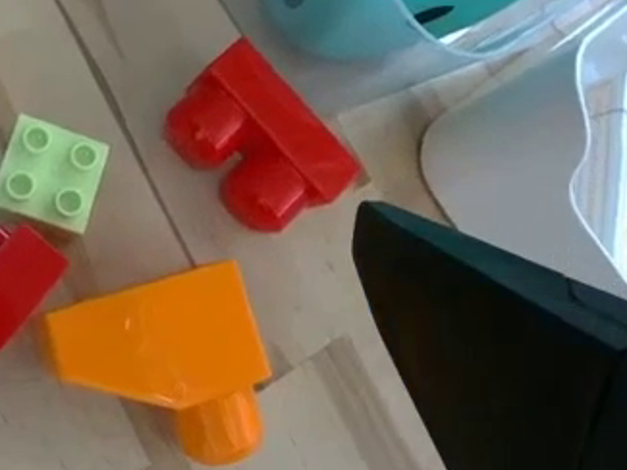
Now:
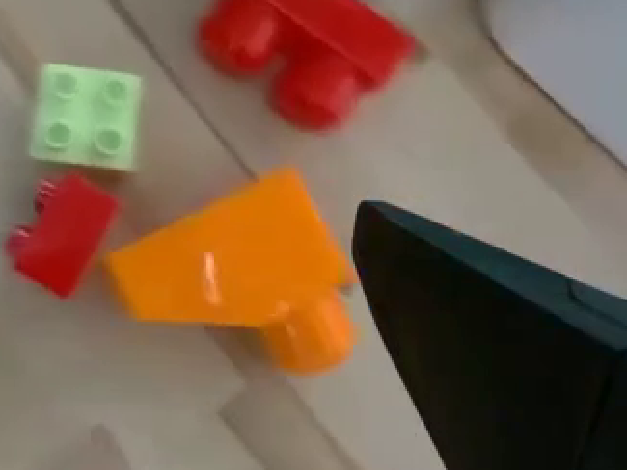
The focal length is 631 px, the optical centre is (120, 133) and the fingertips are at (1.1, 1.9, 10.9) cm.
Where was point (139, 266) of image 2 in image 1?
[74, 329]
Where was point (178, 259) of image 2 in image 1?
[112, 328]
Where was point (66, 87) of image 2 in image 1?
[37, 142]
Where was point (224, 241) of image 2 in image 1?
[159, 320]
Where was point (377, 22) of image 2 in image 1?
[330, 141]
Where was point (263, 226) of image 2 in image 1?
[199, 312]
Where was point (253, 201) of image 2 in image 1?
[192, 286]
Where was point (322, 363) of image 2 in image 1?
[226, 455]
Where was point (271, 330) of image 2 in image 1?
[185, 414]
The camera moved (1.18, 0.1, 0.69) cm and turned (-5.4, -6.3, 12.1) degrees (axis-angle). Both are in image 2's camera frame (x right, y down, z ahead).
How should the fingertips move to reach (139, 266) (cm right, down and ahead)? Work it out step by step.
Match in image 1: (74, 329)
Lens distortion: small
Without the rotation = (74, 329) rotated by (5.4, 6.3, -12.1) degrees = (178, 264)
Disparity in x = 178 − 139 = 39 px
Pixels from centre = 178 − 120 = 58 px
Depth = (focal length × move right − pixels from centre × move ahead) ÷ disparity = (631 × 1.18 − 58 × 0.69) ÷ 39 = (744.58 − 40.02) ÷ 39 = 704.56 ÷ 39 = 18.1 cm
Right of the camera = (x − centre x) × depth ÷ focal length = (139 − 120) × 18.1 ÷ 631 = 0.5 cm
Down from the camera = (y − centre y) × depth ÷ focal length = (266 − 133) × 18.1 ÷ 631 = 3.8 cm
From the fingertips = (right, down, depth) − fingertips = (0.5, 3.8, 18.1) − (1.1, 1.9, 10.9) = (-0.6, 1.9, 7.2) cm
Is that point where the fingertips would close? no
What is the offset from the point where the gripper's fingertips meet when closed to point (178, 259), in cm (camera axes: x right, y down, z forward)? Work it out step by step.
Match in image 1: (112, 328)
Lens distortion: small
Without the rotation = (112, 328) rotated by (5.4, 6.3, -12.1) degrees = (215, 256)
Disparity in x = 215 − 178 = 37 px
Pixels from centre = 215 − 120 = 95 px
Depth = (focal length × move right − pixels from centre × move ahead) ÷ disparity = (631 × 1.18 − 95 × 0.69) ÷ 37 = (744.58 − 65.55) ÷ 37 = 679.03 ÷ 37 = 18.4 cm
Right of the camera = (x − centre x) × depth ÷ focal length = (178 − 120) × 18.4 ÷ 631 = 1.7 cm
Down from the camera = (y − centre y) × depth ÷ focal length = (259 − 133) × 18.4 ÷ 631 = 3.7 cm
From the fingertips = (right, down, depth) − fingertips = (1.7, 3.7, 18.4) − (1.1, 1.9, 10.9) = (0.6, 1.8, 7.5) cm
Is that point where the fingertips would close? no
